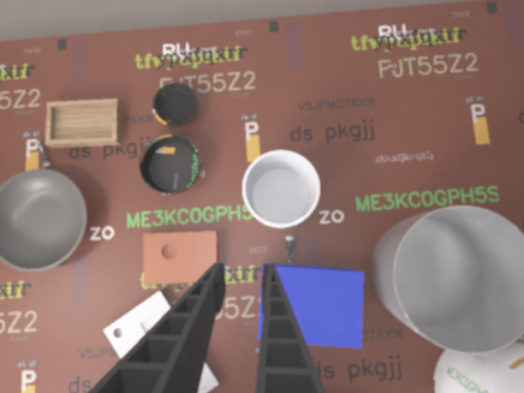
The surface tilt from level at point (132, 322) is 0 deg.
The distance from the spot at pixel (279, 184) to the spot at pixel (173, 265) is 14.4 cm.
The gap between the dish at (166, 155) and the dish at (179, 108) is 1.1 cm.
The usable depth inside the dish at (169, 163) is 1.8 cm.
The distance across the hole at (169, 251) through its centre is 1.7 cm.
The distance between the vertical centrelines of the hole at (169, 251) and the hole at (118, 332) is 10.0 cm.
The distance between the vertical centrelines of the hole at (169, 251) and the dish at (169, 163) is 9.4 cm.
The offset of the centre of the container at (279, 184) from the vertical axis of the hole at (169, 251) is 13.4 cm.
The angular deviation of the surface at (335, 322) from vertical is 90 deg.
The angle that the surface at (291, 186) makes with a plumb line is 90 deg.
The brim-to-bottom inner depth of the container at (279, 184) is 5.5 cm.
